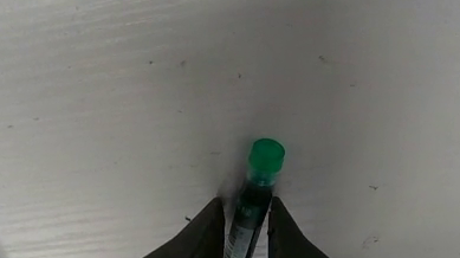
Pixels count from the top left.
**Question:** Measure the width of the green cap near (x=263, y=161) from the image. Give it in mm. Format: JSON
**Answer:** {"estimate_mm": 10}

